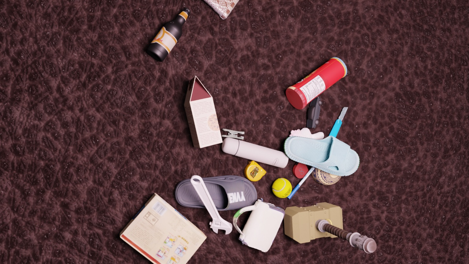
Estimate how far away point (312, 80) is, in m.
1.113
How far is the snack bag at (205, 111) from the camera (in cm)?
102.2
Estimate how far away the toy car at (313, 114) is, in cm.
117.4
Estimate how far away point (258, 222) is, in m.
1.033
